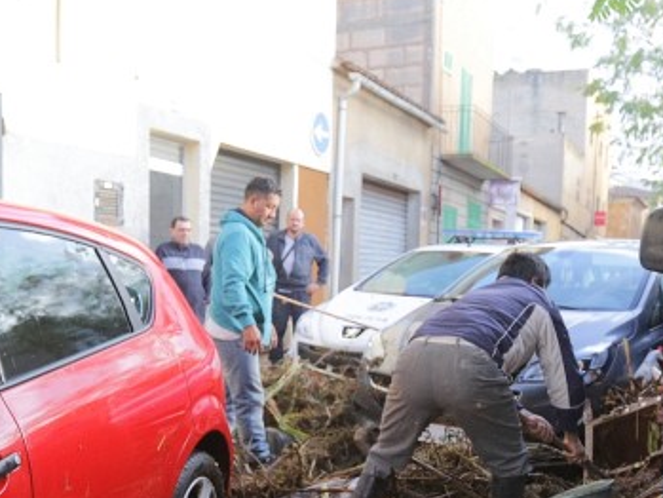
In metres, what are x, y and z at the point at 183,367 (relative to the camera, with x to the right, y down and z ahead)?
(-0.60, 0.48, 3.57)

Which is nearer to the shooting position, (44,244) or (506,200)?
(44,244)

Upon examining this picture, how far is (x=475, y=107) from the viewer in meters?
24.2

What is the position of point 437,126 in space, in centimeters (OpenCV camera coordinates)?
(235, -264, 2043)

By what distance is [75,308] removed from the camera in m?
3.11

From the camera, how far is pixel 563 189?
39.9 m

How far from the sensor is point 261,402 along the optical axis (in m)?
6.16

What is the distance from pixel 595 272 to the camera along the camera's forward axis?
7.36 m

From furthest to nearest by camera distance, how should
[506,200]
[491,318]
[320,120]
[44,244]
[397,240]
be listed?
[506,200], [397,240], [320,120], [491,318], [44,244]

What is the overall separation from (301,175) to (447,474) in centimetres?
957

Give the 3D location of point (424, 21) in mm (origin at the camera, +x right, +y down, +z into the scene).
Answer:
(2154, -5177, 21794)

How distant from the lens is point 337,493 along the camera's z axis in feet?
16.5

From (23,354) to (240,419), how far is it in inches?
141

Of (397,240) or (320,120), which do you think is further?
(397,240)

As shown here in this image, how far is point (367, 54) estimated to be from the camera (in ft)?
74.6

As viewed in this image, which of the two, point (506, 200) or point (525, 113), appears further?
point (525, 113)

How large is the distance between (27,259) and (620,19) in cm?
193

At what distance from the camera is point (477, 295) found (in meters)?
4.60

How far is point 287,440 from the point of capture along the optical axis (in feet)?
20.3

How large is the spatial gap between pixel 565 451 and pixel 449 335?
1144 mm

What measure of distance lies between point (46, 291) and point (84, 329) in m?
0.19

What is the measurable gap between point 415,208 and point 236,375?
1448 cm

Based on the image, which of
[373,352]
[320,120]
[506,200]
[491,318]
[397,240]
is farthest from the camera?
[506,200]
